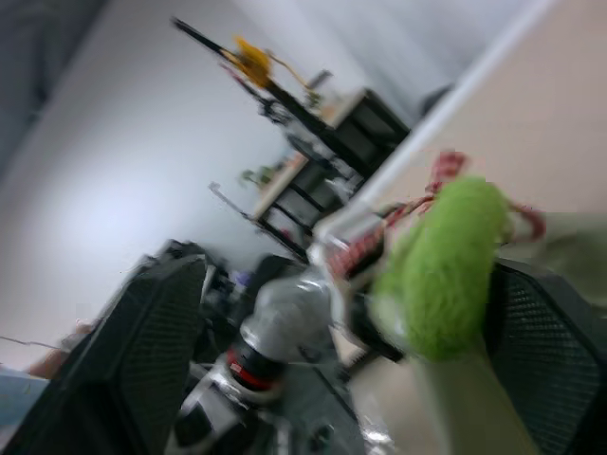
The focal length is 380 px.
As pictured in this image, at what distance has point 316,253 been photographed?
278 millimetres

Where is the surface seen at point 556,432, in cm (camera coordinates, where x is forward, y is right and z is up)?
(6.6, 4.6, -3.7)

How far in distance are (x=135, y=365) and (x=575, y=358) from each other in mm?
73

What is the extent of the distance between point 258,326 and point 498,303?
284 mm

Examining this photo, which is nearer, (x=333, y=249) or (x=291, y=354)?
(x=333, y=249)

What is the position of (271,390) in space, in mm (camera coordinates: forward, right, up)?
(353, -26, -154)

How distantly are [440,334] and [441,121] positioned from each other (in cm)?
79.4

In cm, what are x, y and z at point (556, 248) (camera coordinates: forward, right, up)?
(32.2, 22.4, -1.8)

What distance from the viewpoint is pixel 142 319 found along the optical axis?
6.4 centimetres

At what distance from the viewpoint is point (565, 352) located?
6.4cm

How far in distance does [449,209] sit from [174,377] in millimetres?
69

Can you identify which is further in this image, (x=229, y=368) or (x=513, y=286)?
(x=229, y=368)

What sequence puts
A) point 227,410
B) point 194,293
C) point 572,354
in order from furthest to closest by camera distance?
point 227,410 → point 194,293 → point 572,354

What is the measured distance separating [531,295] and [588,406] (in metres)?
0.020

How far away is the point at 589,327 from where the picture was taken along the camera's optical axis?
6.3 cm

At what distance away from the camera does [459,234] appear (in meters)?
0.081

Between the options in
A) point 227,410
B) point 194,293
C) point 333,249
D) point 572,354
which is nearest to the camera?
point 572,354

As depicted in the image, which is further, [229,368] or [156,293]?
[229,368]

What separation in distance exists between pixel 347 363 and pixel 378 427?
108mm

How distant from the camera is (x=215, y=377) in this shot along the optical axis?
358mm

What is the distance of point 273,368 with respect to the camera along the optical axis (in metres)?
0.348

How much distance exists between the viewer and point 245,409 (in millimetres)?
346

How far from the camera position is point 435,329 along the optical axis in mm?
84
